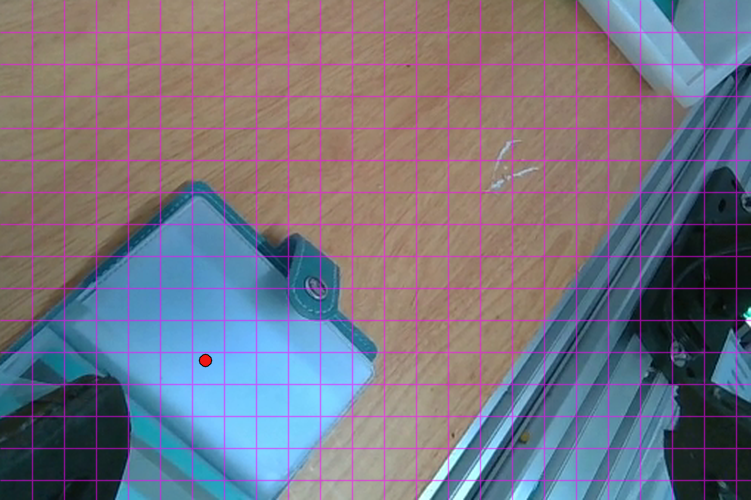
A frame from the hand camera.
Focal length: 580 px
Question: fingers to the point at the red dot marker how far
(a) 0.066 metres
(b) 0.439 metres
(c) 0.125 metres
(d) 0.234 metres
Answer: (c)

